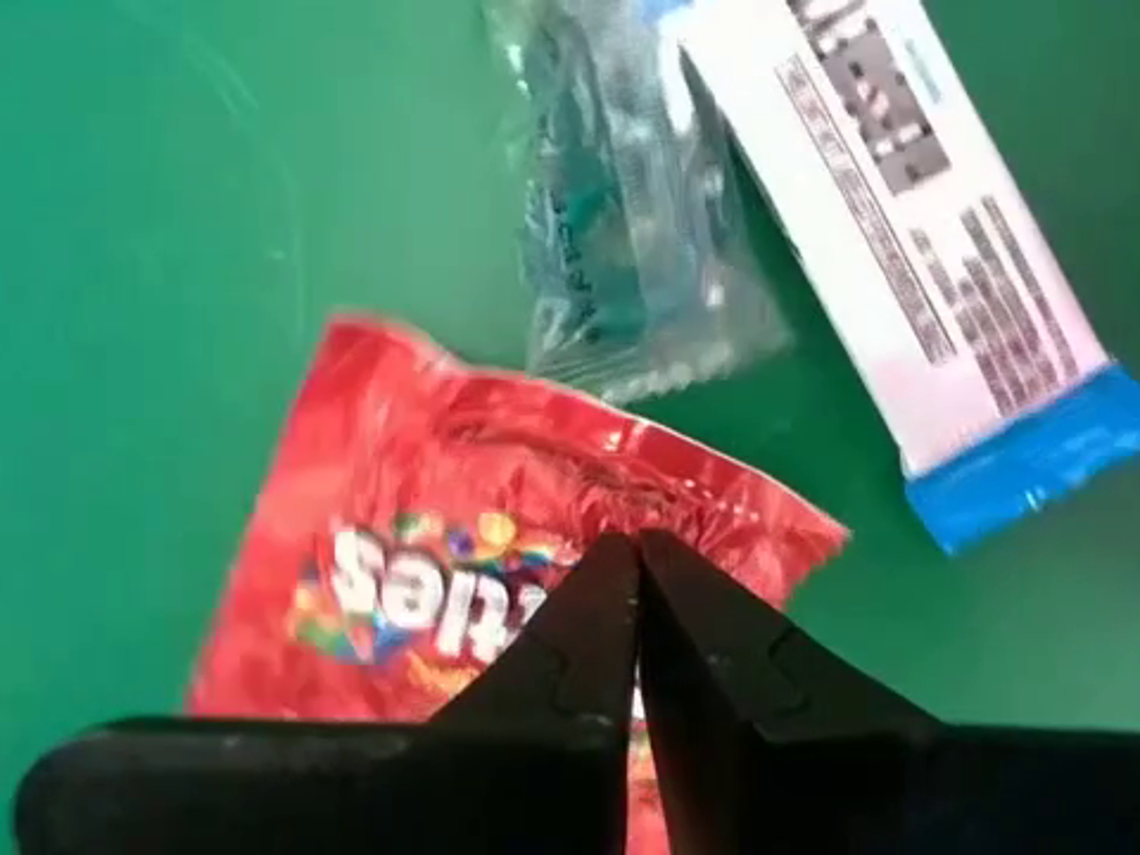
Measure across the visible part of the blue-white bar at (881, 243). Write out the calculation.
Physical span ~ 2.9 cm
Endpoints: (813, 285), (1006, 168)
Span in the image = sqrt((1006 - 813)**2 + (285 - 168)**2) = 226 px
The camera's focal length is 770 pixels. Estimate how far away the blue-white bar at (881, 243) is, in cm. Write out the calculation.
Distance from the camera = focal length * physical span / span in the image = 770 * 2.9 / 226 = 9.9 cm
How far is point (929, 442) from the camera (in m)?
0.108
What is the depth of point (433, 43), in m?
0.115
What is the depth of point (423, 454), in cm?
11.2
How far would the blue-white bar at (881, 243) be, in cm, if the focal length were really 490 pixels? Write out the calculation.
Distance from the camera = focal length * physical span / span in the image = 490 * 2.9 / 226 = 6.3 cm
